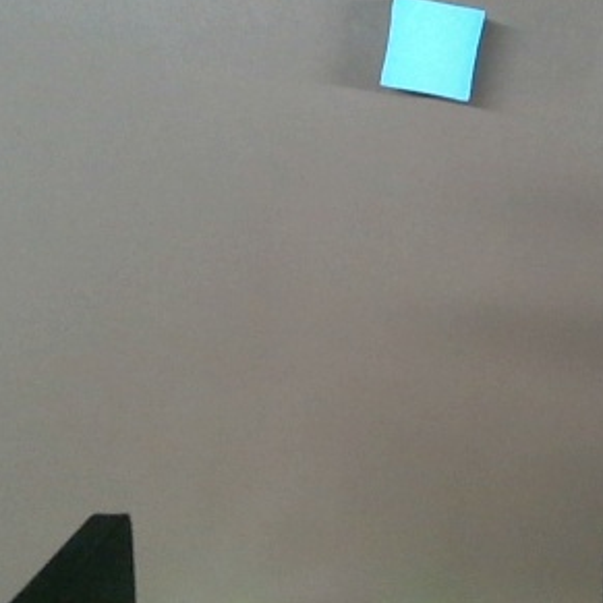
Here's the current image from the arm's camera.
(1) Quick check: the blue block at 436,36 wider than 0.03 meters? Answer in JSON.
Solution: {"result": true}
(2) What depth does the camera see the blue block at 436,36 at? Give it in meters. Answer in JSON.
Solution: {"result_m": 0.525}
